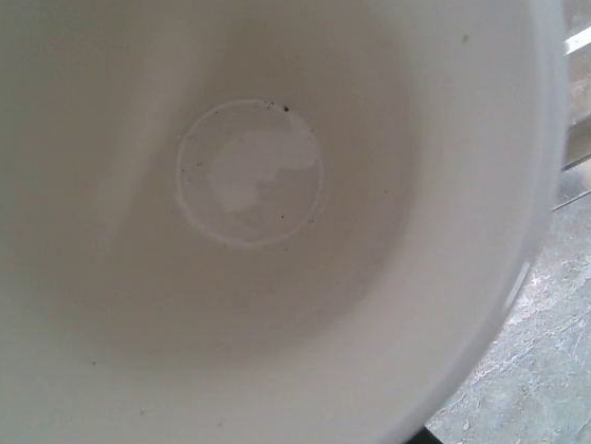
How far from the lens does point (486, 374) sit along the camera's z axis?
144 millimetres

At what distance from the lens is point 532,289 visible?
0.142m

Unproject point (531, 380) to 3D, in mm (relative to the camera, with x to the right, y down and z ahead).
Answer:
(81, 55, 144)

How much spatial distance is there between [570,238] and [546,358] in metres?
0.042

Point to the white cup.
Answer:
(253,169)

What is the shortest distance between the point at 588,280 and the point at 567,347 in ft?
0.078

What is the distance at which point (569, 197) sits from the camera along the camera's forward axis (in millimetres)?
138

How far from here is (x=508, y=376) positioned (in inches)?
5.67

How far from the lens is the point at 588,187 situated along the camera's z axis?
0.138 meters

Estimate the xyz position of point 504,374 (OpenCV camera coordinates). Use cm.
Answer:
(7.2, 5.3, 14.4)

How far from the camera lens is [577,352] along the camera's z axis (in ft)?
0.470

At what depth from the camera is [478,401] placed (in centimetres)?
14.5

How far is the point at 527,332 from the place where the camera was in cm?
14.3
